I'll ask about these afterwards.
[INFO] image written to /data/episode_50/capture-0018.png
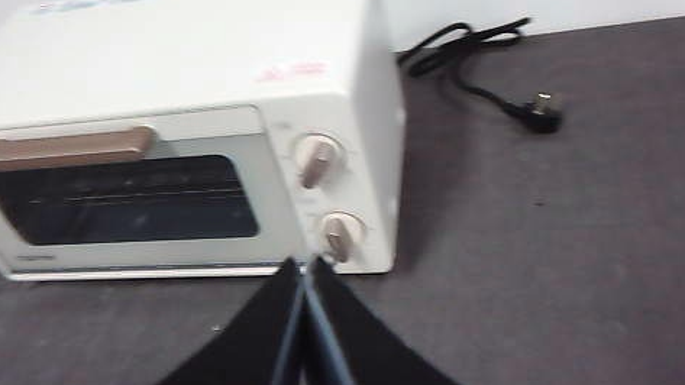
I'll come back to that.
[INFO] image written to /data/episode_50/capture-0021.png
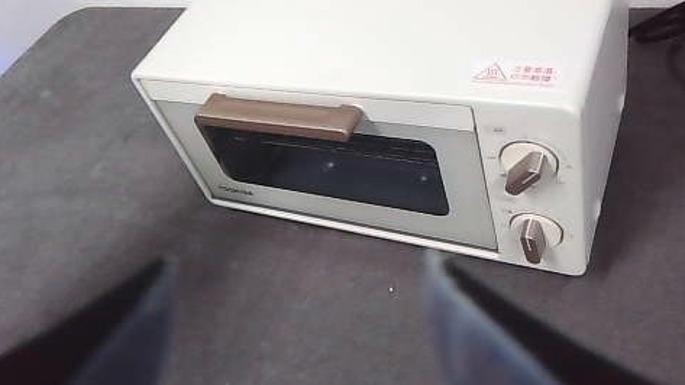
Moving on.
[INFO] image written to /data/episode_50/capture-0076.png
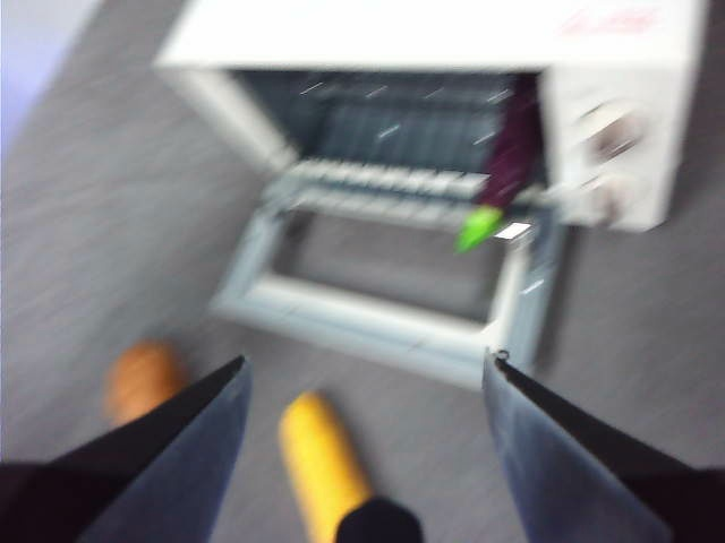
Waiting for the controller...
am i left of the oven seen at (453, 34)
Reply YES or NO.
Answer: YES
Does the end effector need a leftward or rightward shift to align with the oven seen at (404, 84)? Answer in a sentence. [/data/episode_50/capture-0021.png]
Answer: That's right.
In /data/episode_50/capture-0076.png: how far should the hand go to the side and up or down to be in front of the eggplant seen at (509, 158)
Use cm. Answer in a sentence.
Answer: Translate 9.9 centimetres right and 1.4 centimetres up.
